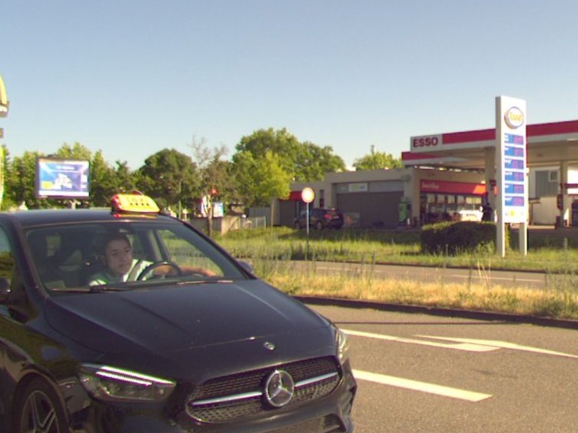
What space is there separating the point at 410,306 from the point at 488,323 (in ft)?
5.07

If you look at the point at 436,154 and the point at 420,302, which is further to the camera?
the point at 436,154

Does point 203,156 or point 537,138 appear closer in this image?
point 537,138

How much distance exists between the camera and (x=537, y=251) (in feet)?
112

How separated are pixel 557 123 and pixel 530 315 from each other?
98.7ft

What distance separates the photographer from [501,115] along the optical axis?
1184 inches

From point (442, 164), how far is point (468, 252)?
21.3 m

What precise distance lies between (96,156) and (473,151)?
41565 mm

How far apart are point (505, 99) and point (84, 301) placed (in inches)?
1029

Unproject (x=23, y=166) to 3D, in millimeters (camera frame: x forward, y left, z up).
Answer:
(81752, 25837, 4937)

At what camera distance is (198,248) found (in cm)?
587

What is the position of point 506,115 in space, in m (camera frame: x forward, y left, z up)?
(30.10, -8.81, 3.97)

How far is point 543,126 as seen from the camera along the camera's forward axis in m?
38.1

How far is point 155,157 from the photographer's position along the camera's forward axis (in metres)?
76.0

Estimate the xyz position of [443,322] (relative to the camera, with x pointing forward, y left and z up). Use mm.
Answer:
(10127, -2074, -1393)

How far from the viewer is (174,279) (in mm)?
6200

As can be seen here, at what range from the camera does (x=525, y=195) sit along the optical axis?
31109mm

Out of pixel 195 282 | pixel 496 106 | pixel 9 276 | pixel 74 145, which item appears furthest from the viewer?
pixel 74 145

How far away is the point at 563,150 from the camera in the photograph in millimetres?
43070

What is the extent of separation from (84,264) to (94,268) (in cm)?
11

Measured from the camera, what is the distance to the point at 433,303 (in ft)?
36.1

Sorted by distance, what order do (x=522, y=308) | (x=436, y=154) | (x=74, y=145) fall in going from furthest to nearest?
1. (x=74, y=145)
2. (x=436, y=154)
3. (x=522, y=308)

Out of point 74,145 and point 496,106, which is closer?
point 496,106
